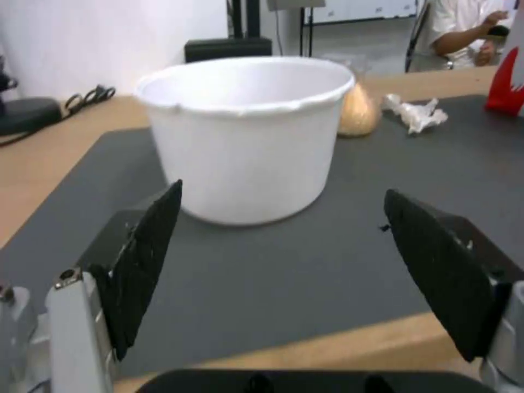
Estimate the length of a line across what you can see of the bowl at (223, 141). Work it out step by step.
Real span ≈ 17.5 cm
Endpoints: (155, 143), (336, 138)
Span in pixels = √((336 − 155)² + (143 − 138)²) = 181 px
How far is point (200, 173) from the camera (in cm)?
23.4
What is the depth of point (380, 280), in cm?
20.4
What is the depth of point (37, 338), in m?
0.074
